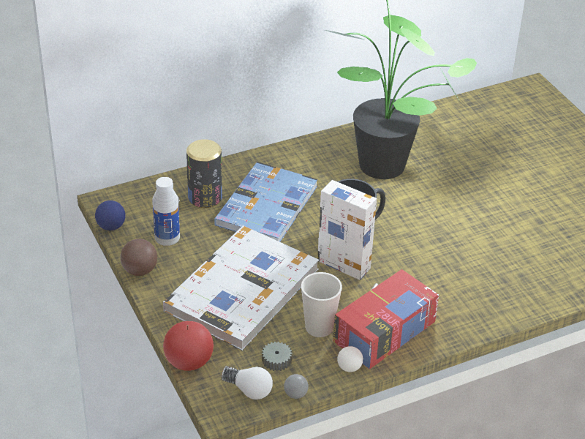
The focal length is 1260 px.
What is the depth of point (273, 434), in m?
3.16
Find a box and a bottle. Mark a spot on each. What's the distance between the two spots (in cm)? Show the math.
Box: at (386, 317), depth ≈ 211.5 cm
Bottle: at (166, 213), depth ≈ 228.8 cm
Gap across the image ≈ 42.6 cm
Depth gap = 228.8 − 211.5 = 17.3 cm
Total distance = √(gap across the image² + depth gap²) = √(42.6² + 17.3²) = 46.0 cm
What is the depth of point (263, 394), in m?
2.04
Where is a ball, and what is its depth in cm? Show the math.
Pixel: (349, 358)
Opposite edges: (341, 368), (358, 350)
Size in the image = √((358 − 341)² + (368 − 350)²) = 25 px
Physical size ≈ 4.0 cm
Distance from the camera = focal length × physical size / size in the image = 1260 × 4.0 / 25 = 201.6 cm
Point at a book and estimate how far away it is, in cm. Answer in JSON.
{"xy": [267, 201], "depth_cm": 241.7}
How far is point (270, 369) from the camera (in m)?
2.11
